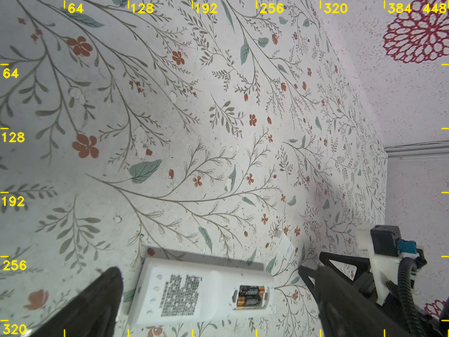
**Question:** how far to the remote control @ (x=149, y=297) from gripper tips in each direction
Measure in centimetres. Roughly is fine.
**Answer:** Left by 6 cm / down by 9 cm / forward by 5 cm

